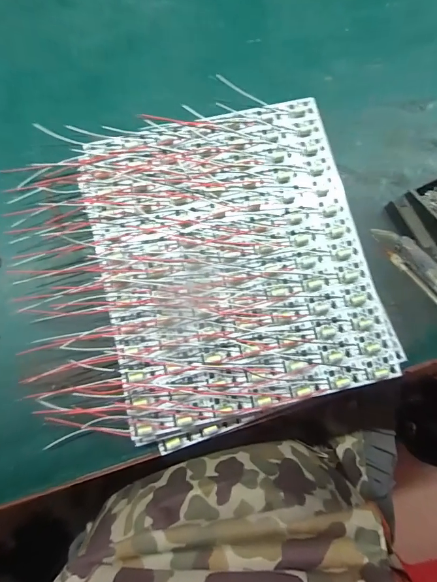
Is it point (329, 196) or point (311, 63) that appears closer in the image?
point (329, 196)

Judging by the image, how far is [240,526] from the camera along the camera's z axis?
0.943ft

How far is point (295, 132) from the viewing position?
37.1 centimetres

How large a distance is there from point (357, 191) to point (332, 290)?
11.9 centimetres

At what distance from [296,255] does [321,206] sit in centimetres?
5.7

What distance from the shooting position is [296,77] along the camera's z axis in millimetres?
408

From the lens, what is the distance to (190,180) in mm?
362

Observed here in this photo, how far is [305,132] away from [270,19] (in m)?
0.17

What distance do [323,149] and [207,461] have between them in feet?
1.09

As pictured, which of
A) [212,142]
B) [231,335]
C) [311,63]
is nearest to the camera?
[231,335]

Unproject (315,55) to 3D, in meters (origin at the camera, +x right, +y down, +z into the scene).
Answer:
(0.112, -0.272, 0.409)

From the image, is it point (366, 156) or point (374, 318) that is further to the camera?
point (366, 156)

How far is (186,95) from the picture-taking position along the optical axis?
15.58 inches

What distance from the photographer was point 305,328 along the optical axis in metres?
0.33

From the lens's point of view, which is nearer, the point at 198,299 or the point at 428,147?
the point at 198,299

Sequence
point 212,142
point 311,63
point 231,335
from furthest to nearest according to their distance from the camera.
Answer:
point 311,63, point 212,142, point 231,335

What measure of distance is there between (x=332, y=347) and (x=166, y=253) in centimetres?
17.7

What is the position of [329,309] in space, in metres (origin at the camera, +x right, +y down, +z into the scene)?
(0.103, 0.017, 0.337)

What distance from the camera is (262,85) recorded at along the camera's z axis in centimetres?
40.4

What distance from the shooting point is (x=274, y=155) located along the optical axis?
36.6 centimetres

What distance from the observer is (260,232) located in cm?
35.1

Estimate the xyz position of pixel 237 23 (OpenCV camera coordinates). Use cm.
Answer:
(2.2, -31.0, 41.1)

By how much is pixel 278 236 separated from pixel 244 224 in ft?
0.11
